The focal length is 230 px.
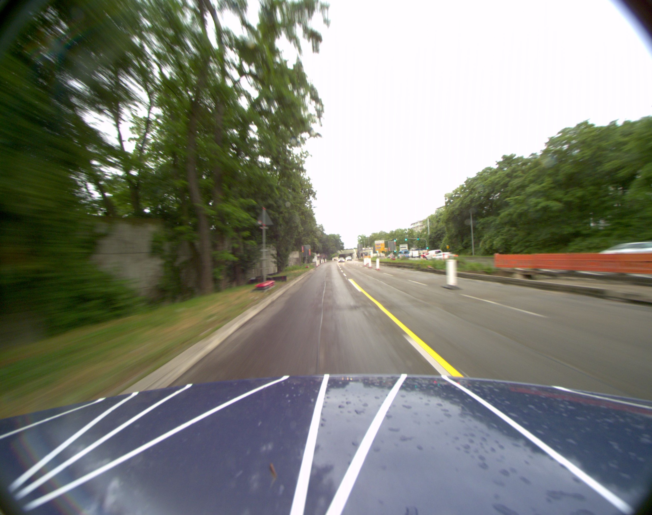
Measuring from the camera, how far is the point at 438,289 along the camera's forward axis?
1068 cm

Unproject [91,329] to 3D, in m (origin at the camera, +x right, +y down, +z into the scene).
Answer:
(-6.90, 2.02, 6.70)

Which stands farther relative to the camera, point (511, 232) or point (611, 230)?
point (511, 232)

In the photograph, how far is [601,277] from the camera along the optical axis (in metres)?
11.4

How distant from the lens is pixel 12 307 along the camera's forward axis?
5148mm

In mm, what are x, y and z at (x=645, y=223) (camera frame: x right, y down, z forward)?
(30757, -3519, 22112)

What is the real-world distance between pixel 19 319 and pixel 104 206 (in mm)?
9204

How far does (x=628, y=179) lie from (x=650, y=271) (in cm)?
2843

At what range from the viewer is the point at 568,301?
25.2 ft

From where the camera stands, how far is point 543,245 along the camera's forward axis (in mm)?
32153

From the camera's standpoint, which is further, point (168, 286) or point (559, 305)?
point (168, 286)

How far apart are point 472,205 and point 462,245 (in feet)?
38.6

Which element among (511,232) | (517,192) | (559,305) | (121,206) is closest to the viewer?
(559,305)

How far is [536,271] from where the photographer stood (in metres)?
15.0

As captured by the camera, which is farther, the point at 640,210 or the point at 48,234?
the point at 640,210

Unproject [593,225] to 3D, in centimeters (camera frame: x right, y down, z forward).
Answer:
(3201, -420, 2754)

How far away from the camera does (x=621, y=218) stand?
23708mm

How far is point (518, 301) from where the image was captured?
7.51 m

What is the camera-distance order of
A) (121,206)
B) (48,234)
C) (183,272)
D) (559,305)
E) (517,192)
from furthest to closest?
(517,192), (121,206), (183,272), (559,305), (48,234)

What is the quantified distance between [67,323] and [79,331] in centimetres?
58

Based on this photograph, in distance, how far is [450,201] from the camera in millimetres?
53360

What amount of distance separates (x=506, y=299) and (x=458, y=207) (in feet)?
157

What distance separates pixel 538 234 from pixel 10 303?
46.9 m
